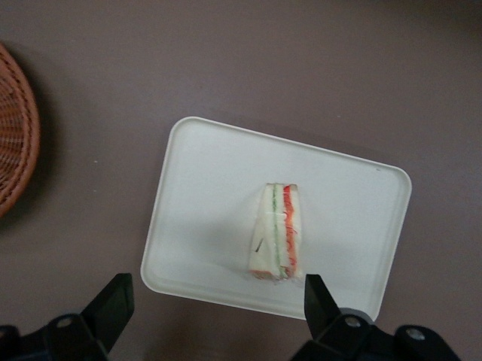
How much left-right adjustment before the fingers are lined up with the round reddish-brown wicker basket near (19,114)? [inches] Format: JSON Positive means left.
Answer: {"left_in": 11.4}
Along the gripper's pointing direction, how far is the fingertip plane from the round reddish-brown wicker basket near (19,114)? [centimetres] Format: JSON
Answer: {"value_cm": 25.4}
